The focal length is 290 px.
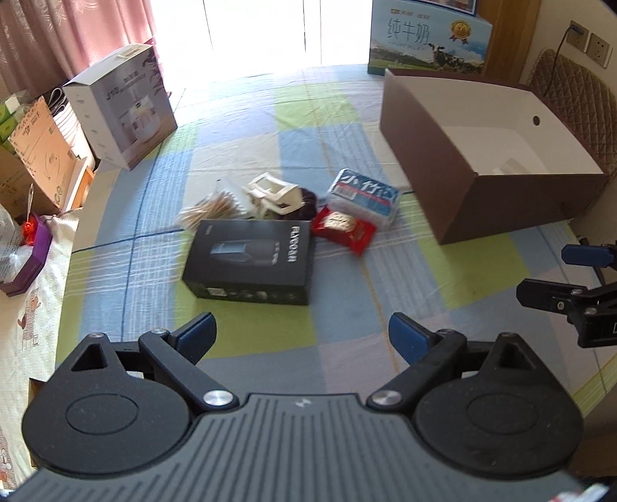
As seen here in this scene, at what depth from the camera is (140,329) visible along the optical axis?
28.1cm

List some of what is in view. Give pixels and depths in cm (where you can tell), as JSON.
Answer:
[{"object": "blue-and-white tissue pack", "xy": [364, 195], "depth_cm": 33.9}, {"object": "grey appliance box", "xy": [120, 104], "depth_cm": 34.6}, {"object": "black carton", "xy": [251, 261], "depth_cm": 27.8}, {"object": "dark scrunchie", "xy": [309, 199], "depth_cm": 33.9}, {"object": "red packet", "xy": [343, 228], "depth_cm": 31.6}, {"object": "quilted chair", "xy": [575, 100]}]

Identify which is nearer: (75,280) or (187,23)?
(75,280)

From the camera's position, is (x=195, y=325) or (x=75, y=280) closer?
(x=195, y=325)

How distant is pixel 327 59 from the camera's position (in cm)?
152.0

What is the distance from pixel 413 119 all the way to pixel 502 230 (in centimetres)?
19.1

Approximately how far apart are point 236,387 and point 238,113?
0.470 meters

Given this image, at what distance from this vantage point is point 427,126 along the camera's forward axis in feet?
0.970

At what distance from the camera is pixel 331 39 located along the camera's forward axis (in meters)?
1.413

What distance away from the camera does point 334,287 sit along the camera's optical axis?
0.307 m

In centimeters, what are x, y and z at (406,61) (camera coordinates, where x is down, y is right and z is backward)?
(-42.5, 23.9, -53.3)

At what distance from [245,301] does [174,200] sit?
0.656 ft

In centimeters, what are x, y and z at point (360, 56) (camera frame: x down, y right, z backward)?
(-121.9, 37.0, -154.1)

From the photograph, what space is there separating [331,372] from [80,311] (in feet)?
1.071

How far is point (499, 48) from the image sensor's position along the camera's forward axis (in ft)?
1.938

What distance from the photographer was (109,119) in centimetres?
34.1

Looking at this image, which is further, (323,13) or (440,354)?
(323,13)

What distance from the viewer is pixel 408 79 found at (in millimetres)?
375
